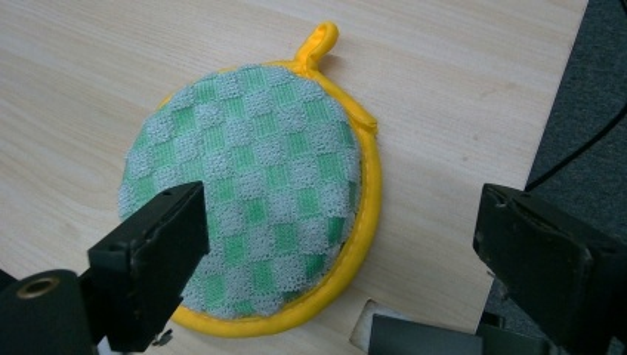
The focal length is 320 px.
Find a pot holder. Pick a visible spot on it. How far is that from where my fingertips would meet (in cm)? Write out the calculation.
Where the fingertips would meet: at (338, 196), depth ≈ 11.2 cm
Pot holder: at (252, 184), depth ≈ 13.2 cm
Ahead = object depth - fingertip depth = 13.2 - 11.2 = 2.0 cm
Right of the fingertips ≈ -3.4 cm
Down from the fingertips ≈ -0.4 cm
Straight-line distance = √(ahead² + right² + down²) = √(2.0² + (-3.4)² + (-0.4)²) = 4.0 cm
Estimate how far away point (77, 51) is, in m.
0.199
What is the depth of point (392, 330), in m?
0.135
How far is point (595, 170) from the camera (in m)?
0.797
